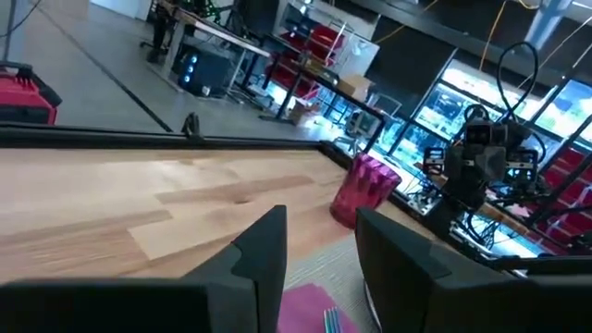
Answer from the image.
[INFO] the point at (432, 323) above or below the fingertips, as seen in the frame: below
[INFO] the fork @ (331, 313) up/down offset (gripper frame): down by 20 centimeters
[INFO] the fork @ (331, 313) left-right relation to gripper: right
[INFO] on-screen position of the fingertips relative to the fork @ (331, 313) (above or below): above
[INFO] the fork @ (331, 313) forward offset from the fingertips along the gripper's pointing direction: 15 centimeters
